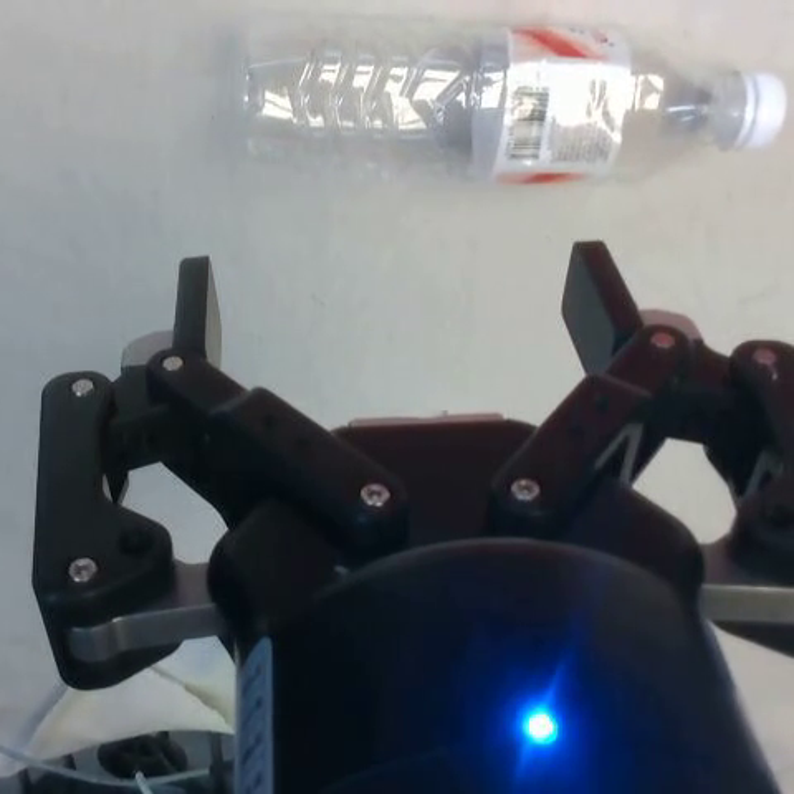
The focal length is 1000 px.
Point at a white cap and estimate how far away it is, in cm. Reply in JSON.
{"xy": [766, 95], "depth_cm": 41.7}
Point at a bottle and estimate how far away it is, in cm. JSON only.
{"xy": [531, 103], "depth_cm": 40.1}
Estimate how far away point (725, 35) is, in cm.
44.4
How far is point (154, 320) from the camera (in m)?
0.544
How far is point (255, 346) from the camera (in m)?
0.553
